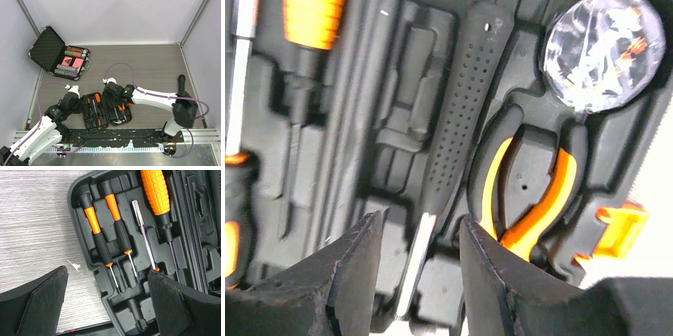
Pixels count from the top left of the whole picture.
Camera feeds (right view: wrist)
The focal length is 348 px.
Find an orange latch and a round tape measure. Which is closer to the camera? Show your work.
Orange latch: at (620, 230), depth ≈ 21.8 cm
Round tape measure: at (601, 51), depth ≈ 16.2 cm
Compare the depths: 16.2 < 21.8
Closer to the camera: round tape measure
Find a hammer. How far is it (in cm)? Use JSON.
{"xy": [461, 95], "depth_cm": 18.0}
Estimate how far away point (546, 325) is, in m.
0.05
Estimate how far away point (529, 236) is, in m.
0.20
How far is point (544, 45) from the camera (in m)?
0.17
